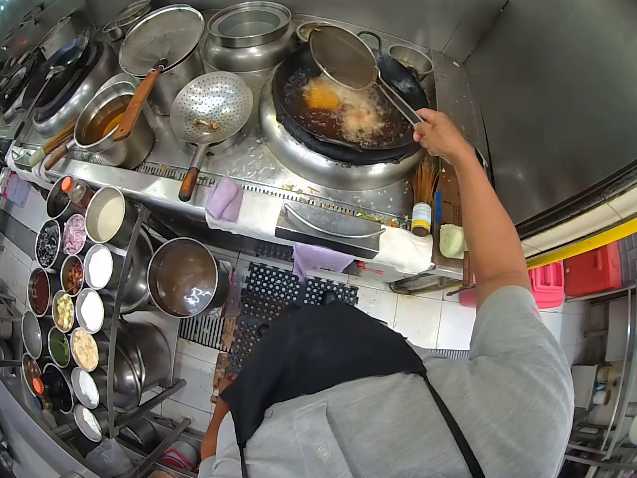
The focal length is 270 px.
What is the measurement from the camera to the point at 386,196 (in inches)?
29.27

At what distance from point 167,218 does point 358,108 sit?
71.1 cm

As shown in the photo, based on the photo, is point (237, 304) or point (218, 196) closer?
point (218, 196)

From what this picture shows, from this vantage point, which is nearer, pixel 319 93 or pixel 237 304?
pixel 319 93

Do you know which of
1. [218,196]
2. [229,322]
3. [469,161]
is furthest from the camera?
[229,322]

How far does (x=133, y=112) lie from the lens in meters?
0.403

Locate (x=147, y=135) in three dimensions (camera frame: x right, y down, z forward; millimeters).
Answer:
(-544, -318, 660)

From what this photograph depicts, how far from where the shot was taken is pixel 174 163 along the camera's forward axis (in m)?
0.698

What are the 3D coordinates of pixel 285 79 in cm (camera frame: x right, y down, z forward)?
(-9.6, -43.3, 62.8)

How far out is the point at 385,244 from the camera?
65.1 centimetres

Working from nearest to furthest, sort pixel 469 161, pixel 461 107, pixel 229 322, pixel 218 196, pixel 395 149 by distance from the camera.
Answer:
pixel 469 161, pixel 218 196, pixel 395 149, pixel 461 107, pixel 229 322

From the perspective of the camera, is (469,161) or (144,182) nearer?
(469,161)

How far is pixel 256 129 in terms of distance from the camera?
29.79 inches

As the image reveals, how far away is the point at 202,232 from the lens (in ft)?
3.907

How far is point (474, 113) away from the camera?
832 millimetres

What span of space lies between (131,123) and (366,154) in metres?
0.556

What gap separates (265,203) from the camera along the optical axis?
0.645 meters

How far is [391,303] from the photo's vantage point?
4.588 feet

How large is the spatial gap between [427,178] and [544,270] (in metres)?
0.841

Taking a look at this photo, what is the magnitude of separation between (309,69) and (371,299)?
1132 millimetres

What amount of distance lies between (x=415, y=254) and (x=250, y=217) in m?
0.427

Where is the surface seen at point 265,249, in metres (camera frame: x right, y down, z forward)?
(-0.279, 0.055, 1.375)

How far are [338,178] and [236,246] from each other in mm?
792
